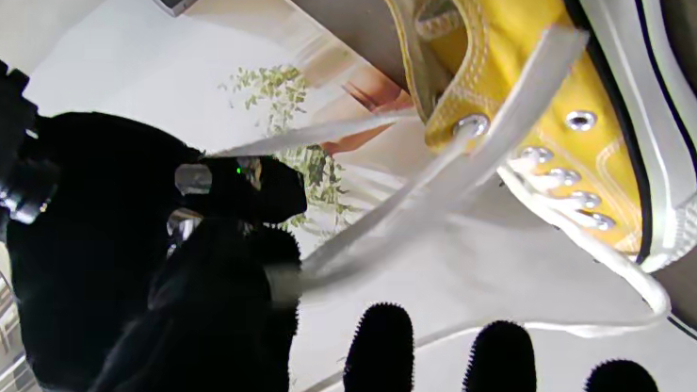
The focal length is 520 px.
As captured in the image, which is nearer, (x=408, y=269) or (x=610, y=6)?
(x=610, y=6)

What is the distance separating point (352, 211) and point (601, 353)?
0.272m

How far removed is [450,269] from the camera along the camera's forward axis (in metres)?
0.510

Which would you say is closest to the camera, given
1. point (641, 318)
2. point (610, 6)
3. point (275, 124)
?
point (610, 6)

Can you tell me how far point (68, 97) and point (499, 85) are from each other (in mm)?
756

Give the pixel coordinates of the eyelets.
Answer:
(474, 122)

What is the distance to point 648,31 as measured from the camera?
0.479 feet

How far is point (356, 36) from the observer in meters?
0.606

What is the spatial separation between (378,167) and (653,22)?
0.425m

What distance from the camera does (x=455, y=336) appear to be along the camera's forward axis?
485mm

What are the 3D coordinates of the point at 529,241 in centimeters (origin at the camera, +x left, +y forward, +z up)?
(-17.6, 50.1, -4.6)

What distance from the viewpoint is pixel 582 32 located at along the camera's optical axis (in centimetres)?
13.5

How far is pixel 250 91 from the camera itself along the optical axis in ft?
2.179

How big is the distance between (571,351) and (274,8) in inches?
21.82

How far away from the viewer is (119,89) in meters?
0.725

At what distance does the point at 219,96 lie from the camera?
2.213 ft

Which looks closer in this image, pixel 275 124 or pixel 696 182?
pixel 696 182

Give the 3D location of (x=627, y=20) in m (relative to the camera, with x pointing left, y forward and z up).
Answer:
(-0.072, 0.139, 0.045)
